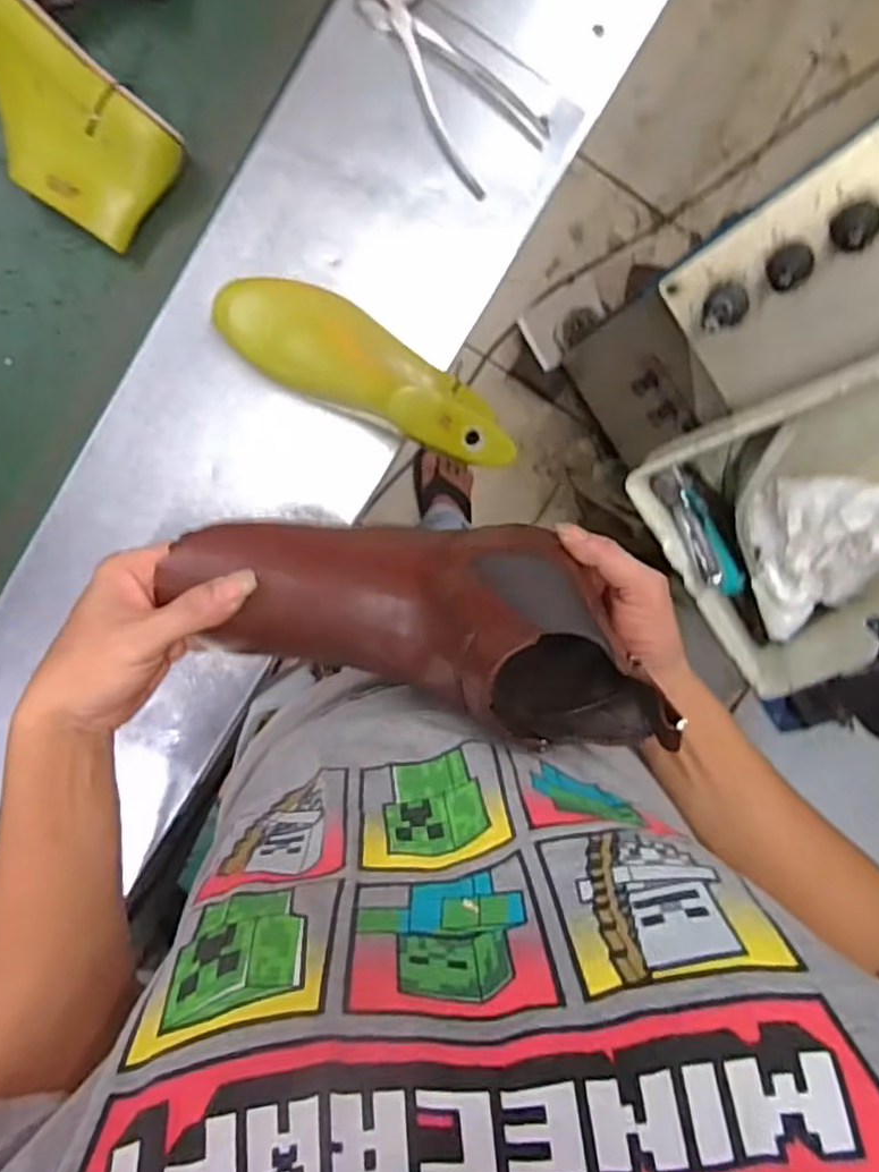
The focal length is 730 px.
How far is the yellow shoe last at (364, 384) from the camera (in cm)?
59.9
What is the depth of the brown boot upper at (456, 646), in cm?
43.1
